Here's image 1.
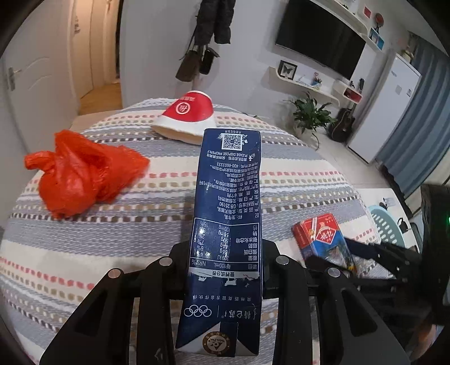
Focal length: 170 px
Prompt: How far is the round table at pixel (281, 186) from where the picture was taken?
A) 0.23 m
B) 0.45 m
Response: A)

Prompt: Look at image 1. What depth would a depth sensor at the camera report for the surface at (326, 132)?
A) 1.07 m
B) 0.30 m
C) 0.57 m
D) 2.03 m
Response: D)

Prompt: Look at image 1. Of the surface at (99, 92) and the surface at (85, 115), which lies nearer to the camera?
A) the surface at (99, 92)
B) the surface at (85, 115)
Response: B)

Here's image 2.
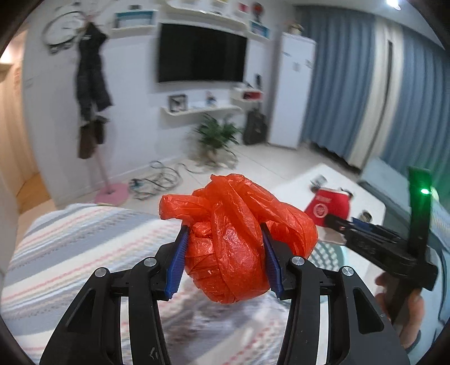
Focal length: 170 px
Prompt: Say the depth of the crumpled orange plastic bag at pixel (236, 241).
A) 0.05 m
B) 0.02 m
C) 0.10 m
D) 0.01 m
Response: C)

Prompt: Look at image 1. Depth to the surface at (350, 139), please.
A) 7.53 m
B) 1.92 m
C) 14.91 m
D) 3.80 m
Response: B)

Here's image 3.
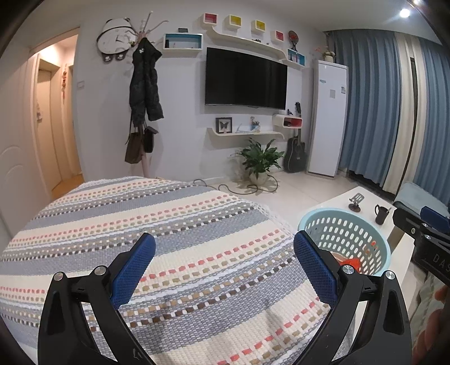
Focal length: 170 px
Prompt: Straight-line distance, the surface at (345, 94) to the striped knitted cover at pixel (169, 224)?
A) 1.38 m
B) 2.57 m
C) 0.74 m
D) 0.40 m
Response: B)

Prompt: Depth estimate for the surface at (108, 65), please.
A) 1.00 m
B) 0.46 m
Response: A)

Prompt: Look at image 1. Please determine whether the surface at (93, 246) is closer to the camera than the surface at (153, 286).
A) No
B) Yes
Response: A)

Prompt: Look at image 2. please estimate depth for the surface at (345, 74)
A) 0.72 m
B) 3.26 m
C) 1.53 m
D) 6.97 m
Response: C)

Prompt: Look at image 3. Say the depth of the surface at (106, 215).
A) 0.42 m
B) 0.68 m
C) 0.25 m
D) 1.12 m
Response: C)

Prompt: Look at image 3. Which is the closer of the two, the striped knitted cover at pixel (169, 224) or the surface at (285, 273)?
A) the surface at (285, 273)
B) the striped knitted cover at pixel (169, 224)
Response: A)

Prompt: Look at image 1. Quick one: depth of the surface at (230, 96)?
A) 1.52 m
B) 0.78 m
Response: A)

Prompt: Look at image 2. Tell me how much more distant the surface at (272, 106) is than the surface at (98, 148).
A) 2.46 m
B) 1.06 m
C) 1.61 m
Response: B)

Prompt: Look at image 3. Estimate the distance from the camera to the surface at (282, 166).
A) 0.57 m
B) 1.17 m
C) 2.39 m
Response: C)

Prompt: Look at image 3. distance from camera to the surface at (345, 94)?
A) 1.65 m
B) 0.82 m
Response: A)

